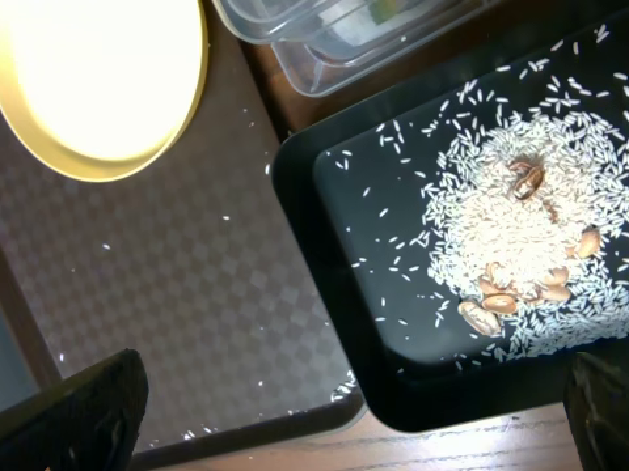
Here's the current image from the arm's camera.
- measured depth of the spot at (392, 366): 28.4 centimeters
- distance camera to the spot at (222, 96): 29.3 centimeters
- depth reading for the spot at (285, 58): 26.8 centimeters
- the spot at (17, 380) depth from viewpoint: 39.9 centimeters
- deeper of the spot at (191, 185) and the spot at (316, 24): the spot at (191, 185)
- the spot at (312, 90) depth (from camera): 26.7 centimeters
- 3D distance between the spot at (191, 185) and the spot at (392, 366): 19.0 centimeters
